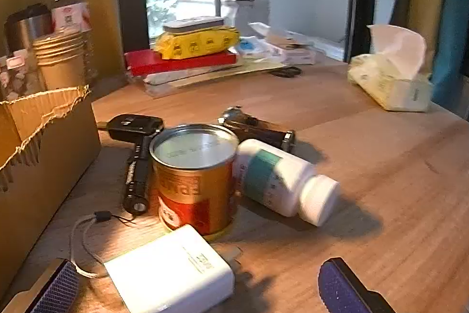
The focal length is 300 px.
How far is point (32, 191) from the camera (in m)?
0.184
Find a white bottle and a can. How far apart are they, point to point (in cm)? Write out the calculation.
White bottle: at (286, 182), depth ≈ 18.8 cm
Can: at (192, 156), depth ≈ 17.5 cm
Offset across the image ≈ 6.3 cm
Depth offset = 18.8 − 17.5 = 1.3 cm
Total distance = √(offset across the image² + depth offset²) = √(6.3² + 1.3²) = 6.4 cm
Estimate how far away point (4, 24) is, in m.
0.376
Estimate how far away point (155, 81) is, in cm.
45.3
